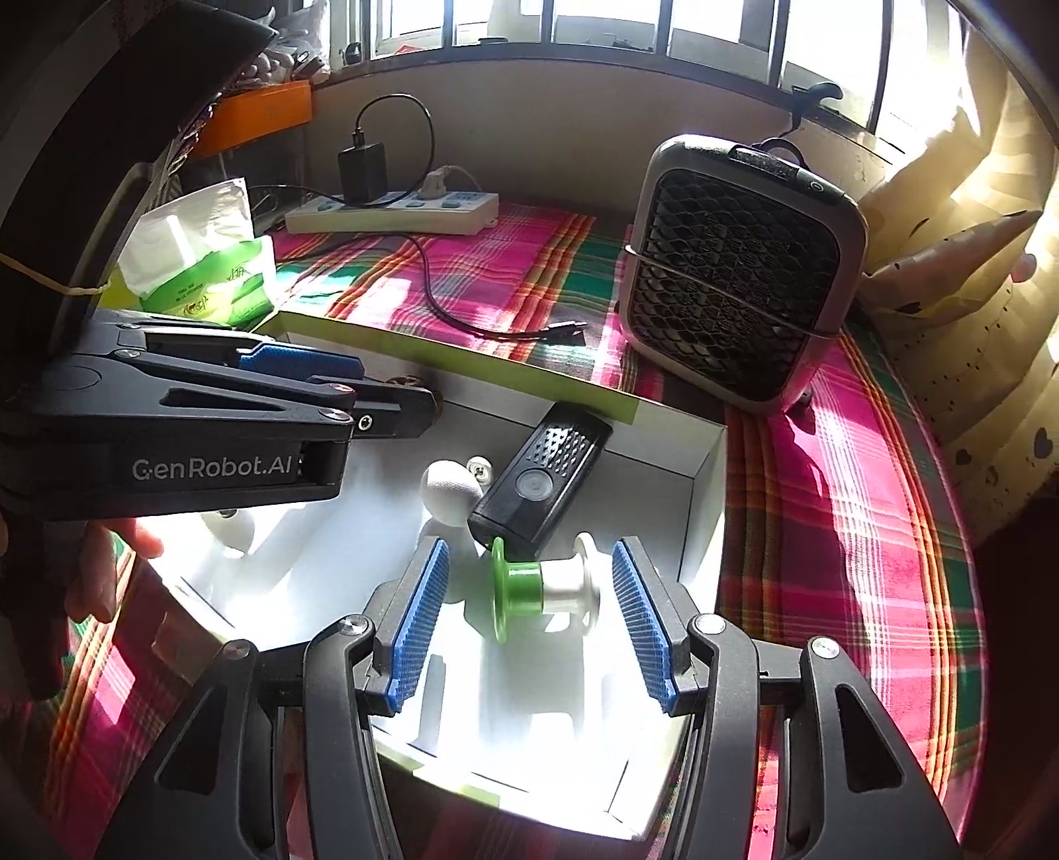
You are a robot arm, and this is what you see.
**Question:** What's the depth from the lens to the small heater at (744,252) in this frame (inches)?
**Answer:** Around 5.8 in

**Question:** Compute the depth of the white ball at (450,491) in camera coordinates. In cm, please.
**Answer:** Around 14.0 cm

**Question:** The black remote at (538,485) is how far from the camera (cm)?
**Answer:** Around 14.2 cm

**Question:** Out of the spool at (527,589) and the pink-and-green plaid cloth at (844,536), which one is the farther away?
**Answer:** The pink-and-green plaid cloth

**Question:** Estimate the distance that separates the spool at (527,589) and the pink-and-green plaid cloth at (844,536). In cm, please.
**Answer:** Around 16.3 cm

